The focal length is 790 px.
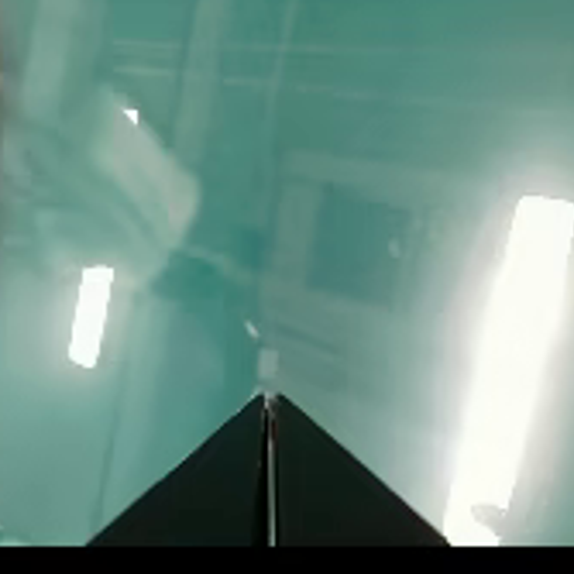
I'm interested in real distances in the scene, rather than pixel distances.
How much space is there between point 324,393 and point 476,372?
0.083m

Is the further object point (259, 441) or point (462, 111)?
point (462, 111)

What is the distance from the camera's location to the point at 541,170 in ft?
1.165

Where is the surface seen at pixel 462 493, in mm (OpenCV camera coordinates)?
(82, 97, 375)

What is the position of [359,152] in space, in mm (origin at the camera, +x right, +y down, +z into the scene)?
(36, -68, 406)

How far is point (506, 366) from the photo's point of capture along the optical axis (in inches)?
14.31

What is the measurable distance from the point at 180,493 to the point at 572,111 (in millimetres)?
288

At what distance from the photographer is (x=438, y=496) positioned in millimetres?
382

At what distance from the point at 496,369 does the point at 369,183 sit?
111 mm

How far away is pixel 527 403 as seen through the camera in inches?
14.08

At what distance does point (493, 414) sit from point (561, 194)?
0.336ft

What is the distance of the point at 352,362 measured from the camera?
0.409m

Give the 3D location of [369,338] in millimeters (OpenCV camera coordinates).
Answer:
(42, 26, 404)

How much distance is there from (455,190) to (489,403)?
0.100 m

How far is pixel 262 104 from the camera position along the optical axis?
1.422 feet

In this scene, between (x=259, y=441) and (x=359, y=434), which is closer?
(x=259, y=441)

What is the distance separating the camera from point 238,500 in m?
0.118

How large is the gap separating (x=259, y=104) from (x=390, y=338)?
0.147 meters

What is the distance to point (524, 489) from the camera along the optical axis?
1.175 feet

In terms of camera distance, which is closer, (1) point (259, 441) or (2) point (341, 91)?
(1) point (259, 441)

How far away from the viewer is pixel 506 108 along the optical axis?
36.4 cm
